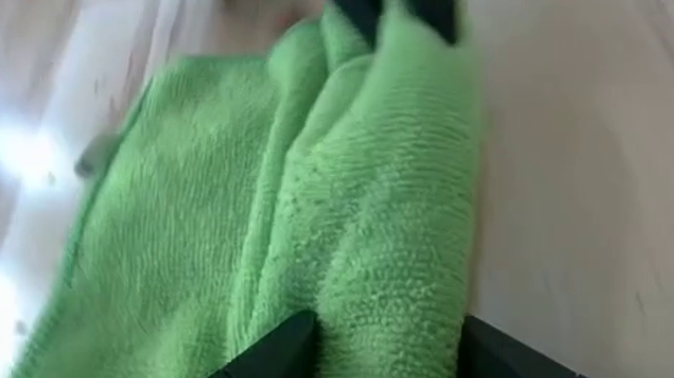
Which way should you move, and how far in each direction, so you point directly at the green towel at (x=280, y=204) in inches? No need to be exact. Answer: Left 1 inch and up 1 inch
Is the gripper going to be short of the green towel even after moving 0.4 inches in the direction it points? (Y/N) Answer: Y
